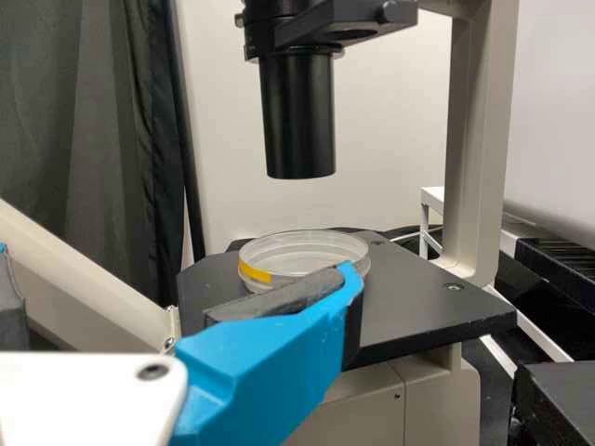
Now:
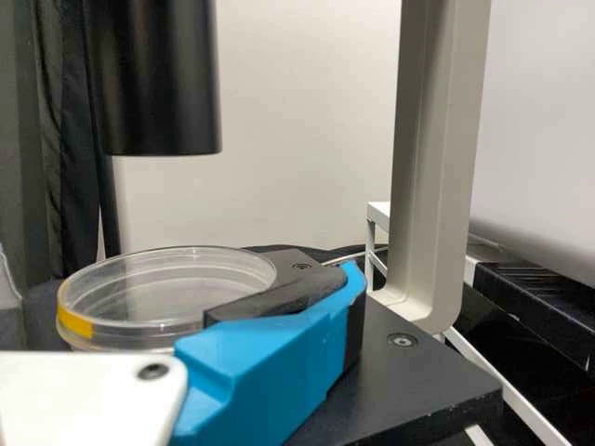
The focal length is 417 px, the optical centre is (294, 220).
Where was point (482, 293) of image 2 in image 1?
[521, 262]
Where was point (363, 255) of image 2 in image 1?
[418, 235]
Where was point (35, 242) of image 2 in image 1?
[136, 230]
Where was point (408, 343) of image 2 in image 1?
[457, 289]
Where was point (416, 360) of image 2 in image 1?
[462, 297]
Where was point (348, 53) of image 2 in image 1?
[400, 49]
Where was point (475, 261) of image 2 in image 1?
[516, 237]
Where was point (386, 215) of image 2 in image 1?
[439, 199]
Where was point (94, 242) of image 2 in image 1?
[181, 227]
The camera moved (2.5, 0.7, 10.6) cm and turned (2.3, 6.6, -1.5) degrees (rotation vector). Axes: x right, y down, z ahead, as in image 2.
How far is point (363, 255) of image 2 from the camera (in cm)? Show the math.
In image 1: (418, 235)
Lens distortion: small
With the camera's turn undone = (418, 235) rotated by (-2.3, -6.6, 1.5) degrees = (367, 254)
Parallax in x = 367 − 363 = 4 px, too small to triangulate
Depth ≈ 77.6 cm
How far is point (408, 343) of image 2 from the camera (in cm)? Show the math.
In image 1: (457, 289)
Lens distortion: small
With the camera's turn undone = (457, 289) rotated by (-2.3, -6.6, 1.5) degrees = (403, 307)
Parallax in y = 307 − 343 = -36 px
Pixels from centre = 307 − 220 = 87 px
Depth = (focal length × move down − pixels from centre × move ahead) / parallax = (417 × 0.7 − 87 × 10.6) / (-36) = (291.9 − 922.2) / (-36) = -630.3 / (-36) = 17.5 cm
